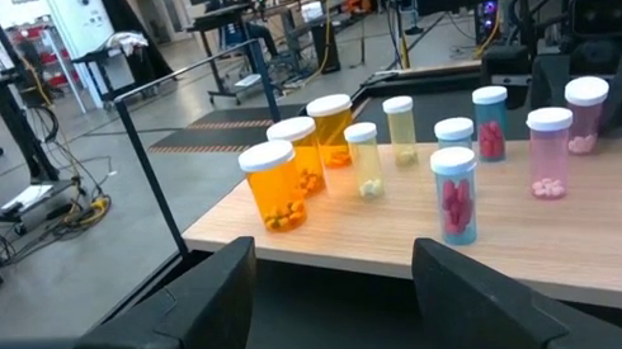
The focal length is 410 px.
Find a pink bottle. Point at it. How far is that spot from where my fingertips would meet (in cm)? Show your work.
Where the fingertips would meet: pixel (336, 254), depth ≈ 11.0 cm
Pink bottle: pixel (550, 121), depth ≈ 26.8 cm
Ahead = object depth - fingertip depth = 26.8 - 11.0 = 15.8 cm
Right of the fingertips ≈ 15.6 cm
Down from the fingertips ≈ -5.9 cm
Distance = √(ahead² + right² + down²) = √(15.8² + 15.6² + (-5.9)²) = 23.0 cm
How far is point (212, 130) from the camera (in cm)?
285.3
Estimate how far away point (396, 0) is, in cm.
85.3
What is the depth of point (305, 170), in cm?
38.6
